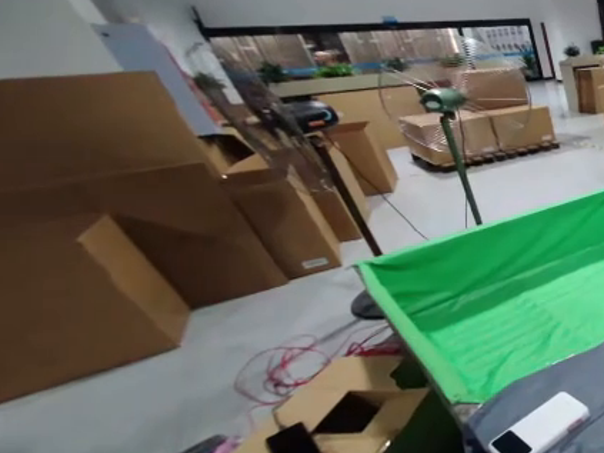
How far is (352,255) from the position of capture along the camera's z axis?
3.53 meters

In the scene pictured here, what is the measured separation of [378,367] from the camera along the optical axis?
1.62 meters

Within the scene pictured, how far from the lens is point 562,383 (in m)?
0.75

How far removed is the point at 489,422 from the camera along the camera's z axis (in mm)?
771

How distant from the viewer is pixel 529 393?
77.0cm
